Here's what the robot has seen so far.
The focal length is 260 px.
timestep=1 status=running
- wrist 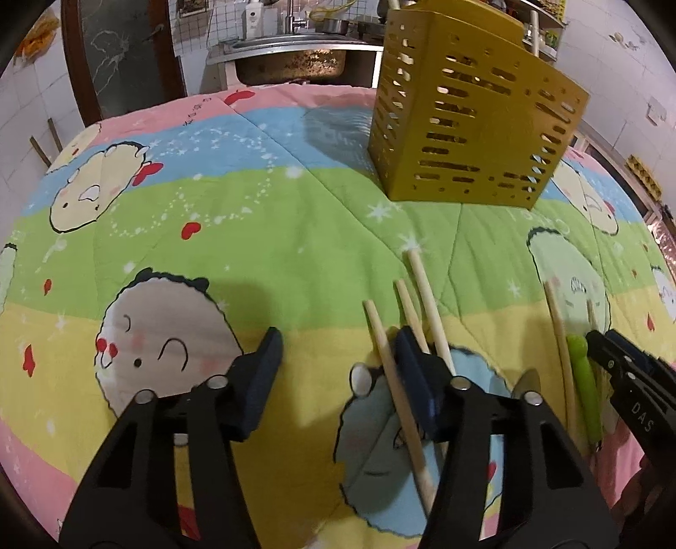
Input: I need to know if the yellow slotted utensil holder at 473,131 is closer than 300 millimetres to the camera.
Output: Yes.
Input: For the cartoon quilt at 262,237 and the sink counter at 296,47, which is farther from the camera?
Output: The sink counter is the farther one.
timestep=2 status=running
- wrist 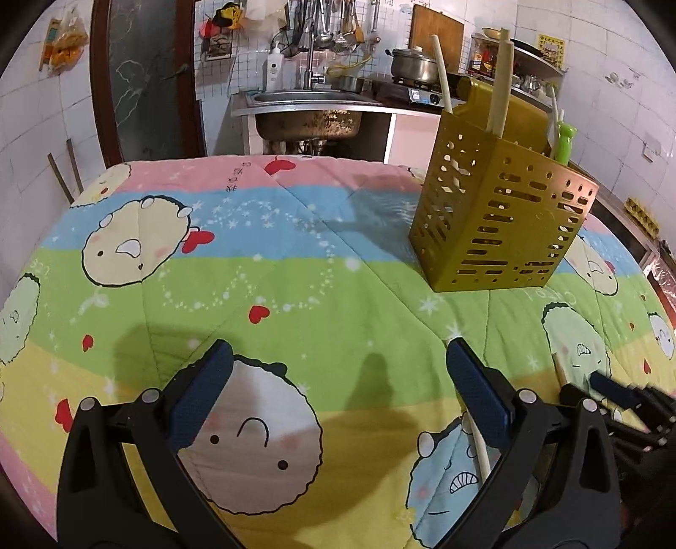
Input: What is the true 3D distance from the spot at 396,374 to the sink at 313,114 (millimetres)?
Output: Approximately 971 millimetres.
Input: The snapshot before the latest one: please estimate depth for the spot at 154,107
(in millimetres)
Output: About 268 millimetres from the camera.
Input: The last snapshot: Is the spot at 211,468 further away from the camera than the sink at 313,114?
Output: No.
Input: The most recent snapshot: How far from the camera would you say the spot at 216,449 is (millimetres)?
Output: I'd say 104 millimetres.
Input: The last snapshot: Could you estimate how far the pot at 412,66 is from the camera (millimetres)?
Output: 925 millimetres from the camera.
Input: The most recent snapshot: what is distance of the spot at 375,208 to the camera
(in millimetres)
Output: Maybe 268 millimetres.
